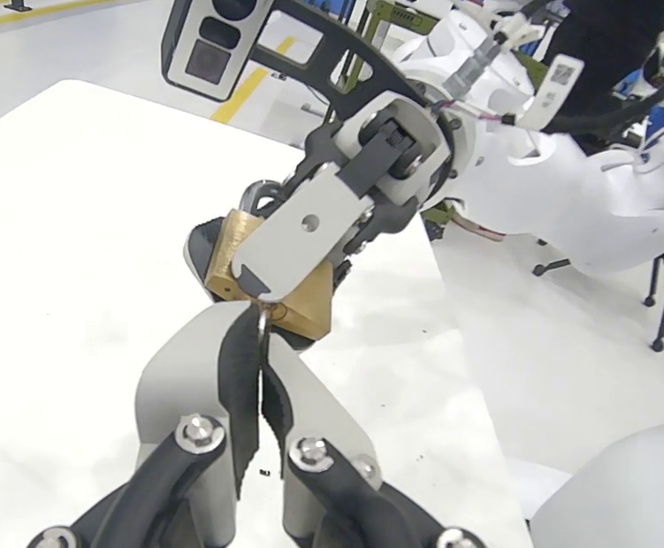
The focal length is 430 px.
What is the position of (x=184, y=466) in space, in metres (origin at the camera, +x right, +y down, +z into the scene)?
(-0.027, 0.036, 0.073)

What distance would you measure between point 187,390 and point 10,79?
2.647 m

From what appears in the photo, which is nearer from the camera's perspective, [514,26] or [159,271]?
[514,26]

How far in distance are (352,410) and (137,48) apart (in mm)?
3411

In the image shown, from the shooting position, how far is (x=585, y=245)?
479 mm

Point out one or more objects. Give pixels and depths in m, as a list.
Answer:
- brass padlock (304,304): 0.139 m
- key (263,323): 0.125 m

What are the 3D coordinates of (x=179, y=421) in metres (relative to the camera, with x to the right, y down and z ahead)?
(-0.033, 0.032, 0.087)

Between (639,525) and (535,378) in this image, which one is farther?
(535,378)

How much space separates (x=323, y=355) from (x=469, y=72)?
0.789ft

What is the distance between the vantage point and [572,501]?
0.398m

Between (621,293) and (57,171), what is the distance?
9.672ft

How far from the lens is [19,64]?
214.0cm

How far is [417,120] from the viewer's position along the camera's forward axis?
16.8 centimetres

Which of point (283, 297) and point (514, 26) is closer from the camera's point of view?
point (283, 297)

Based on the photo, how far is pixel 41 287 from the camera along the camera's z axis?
12.47 inches

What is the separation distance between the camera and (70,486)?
211 millimetres

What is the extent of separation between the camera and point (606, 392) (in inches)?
69.53

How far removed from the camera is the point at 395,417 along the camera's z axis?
1.176ft
